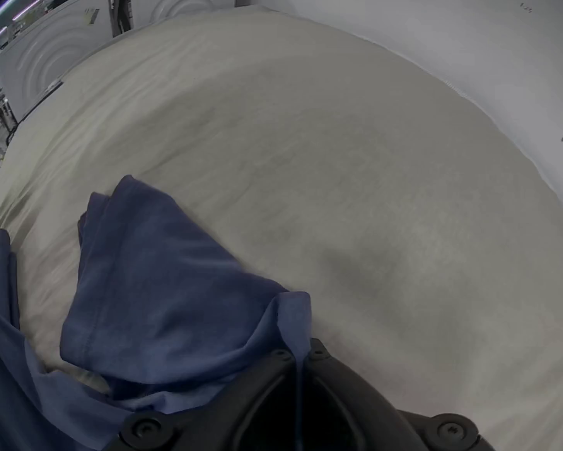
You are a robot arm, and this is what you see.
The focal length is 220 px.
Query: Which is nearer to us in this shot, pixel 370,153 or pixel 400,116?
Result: Pixel 370,153
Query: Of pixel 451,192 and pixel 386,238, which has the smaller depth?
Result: Pixel 386,238
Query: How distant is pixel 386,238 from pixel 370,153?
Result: Approximately 8.5cm
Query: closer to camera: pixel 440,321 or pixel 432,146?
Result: Pixel 440,321
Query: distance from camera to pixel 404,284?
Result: Approximately 12.5cm
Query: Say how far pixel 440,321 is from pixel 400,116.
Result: Approximately 24.2cm
